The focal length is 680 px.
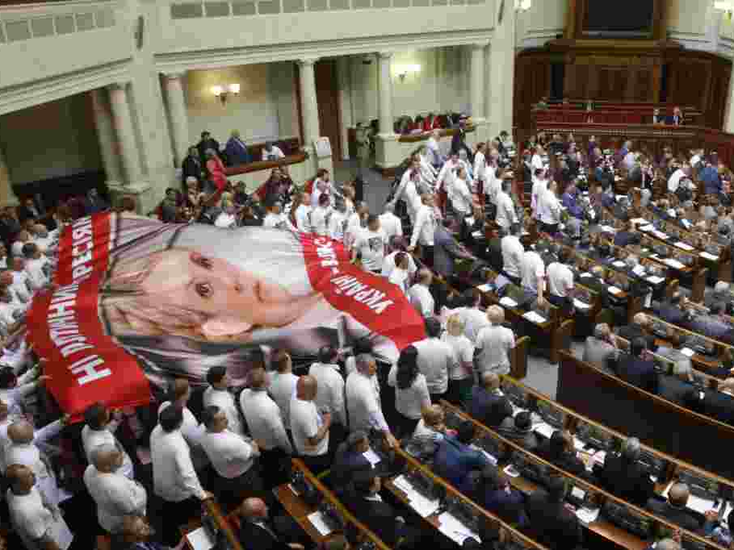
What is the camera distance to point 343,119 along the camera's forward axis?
62.8ft

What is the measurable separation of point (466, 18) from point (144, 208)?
32.5ft

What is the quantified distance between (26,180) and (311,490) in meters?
11.7

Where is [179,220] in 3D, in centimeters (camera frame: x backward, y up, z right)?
(-1035, 83, -284)

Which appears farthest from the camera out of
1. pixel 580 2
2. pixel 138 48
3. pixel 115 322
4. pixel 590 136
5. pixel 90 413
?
pixel 580 2

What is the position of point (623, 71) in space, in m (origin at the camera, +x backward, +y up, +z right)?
(-21.00, 6.37, 8.03)

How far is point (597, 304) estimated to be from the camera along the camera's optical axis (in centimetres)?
927

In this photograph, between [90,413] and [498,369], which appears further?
[498,369]

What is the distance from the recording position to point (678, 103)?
20.7m

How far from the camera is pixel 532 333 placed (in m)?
8.95

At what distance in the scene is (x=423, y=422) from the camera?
5.82 metres

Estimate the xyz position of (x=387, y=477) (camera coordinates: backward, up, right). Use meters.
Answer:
(-5.70, -1.71, 0.18)

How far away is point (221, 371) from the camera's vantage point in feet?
18.6

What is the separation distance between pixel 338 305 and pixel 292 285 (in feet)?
2.14

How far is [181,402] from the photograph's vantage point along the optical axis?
17.8 feet

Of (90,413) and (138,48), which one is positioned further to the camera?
(138,48)

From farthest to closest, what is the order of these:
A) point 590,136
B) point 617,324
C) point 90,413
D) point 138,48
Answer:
1. point 590,136
2. point 138,48
3. point 617,324
4. point 90,413

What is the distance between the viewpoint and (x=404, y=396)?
6486 millimetres

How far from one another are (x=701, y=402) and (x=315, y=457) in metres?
3.85

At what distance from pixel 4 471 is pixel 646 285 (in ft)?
27.0

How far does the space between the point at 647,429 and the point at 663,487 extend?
4.29 feet

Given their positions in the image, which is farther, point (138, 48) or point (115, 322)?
point (138, 48)

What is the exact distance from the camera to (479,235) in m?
11.7
